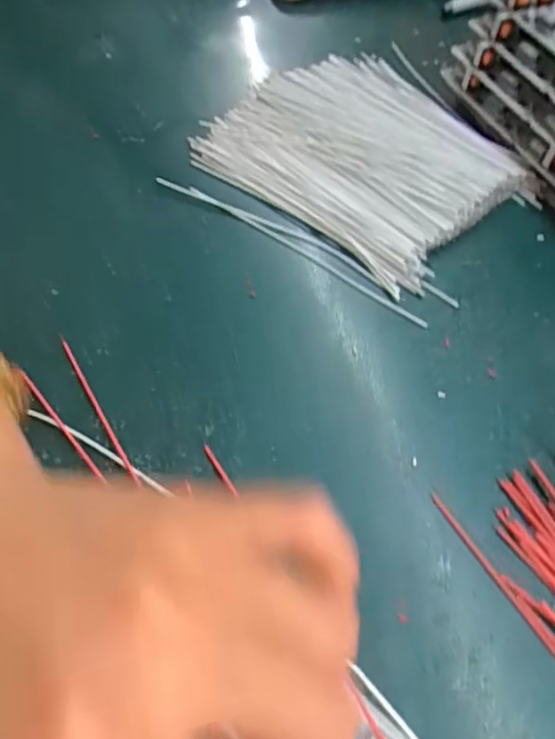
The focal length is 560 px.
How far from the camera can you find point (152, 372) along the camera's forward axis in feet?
0.782

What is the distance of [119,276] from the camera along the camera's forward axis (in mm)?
269

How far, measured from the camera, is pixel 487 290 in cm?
26.1

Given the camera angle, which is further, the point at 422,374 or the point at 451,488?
the point at 422,374

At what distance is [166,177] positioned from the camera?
296 millimetres

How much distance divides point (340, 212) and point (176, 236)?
3.27 inches

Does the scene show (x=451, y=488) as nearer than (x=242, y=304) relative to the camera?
Yes

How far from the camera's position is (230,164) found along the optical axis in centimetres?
29.9

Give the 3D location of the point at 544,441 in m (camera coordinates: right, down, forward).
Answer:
(0.106, 0.028, 0.226)

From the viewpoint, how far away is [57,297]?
255mm

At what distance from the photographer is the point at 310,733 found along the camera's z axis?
0.115 m

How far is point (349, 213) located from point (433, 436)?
117 millimetres

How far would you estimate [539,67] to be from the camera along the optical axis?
27.6 centimetres

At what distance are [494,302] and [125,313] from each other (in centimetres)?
16.7

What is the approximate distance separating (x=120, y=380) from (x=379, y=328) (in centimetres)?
11.4

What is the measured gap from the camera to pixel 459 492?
0.702 ft

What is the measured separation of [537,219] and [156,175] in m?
0.199

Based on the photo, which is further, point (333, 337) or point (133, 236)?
point (133, 236)

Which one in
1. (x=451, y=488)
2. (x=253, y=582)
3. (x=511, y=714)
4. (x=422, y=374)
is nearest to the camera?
(x=253, y=582)

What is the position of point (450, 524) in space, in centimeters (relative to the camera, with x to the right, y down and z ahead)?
(6.3, 5.6, 20.7)

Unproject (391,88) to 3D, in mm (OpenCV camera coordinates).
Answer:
(65, -160, 317)

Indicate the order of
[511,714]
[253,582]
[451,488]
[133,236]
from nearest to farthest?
[253,582]
[511,714]
[451,488]
[133,236]

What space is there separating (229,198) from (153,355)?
4.00 inches
